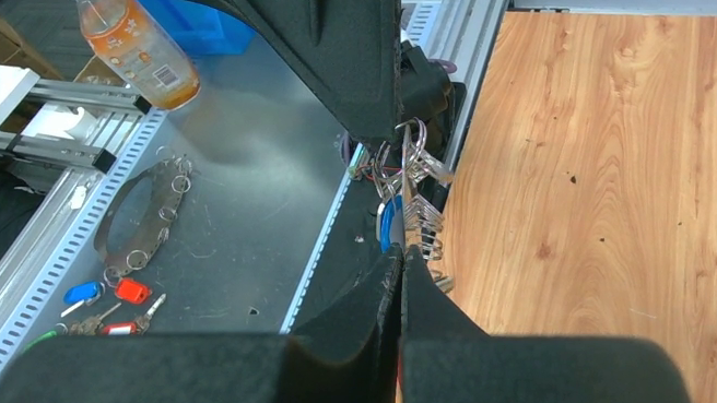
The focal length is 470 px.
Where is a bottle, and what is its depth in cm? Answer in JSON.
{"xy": [127, 36], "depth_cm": 60.0}
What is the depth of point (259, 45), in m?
0.744
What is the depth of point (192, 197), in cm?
61.7
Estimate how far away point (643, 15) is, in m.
0.596
